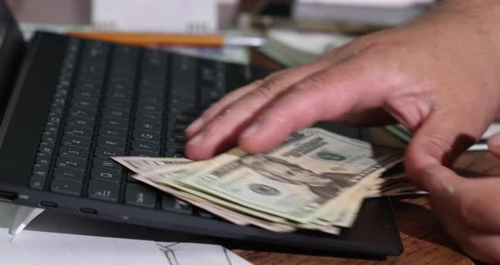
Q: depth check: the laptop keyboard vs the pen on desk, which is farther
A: The pen on desk
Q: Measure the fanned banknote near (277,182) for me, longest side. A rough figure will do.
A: 0.14 meters
